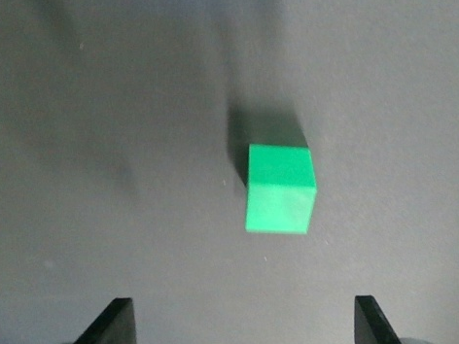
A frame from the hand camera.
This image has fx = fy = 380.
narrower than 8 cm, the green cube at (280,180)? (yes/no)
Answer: Yes.
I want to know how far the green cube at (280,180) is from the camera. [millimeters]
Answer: Approximately 196 mm.
